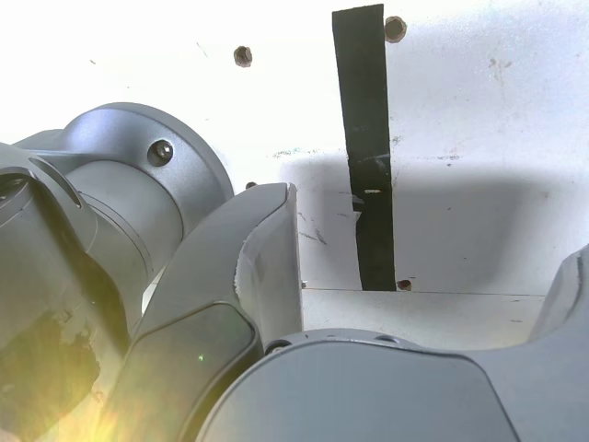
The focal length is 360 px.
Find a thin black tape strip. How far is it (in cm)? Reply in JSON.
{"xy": [359, 28], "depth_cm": 14.4}
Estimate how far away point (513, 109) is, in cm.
14.8
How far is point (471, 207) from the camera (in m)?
0.176
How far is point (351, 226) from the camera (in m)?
0.197
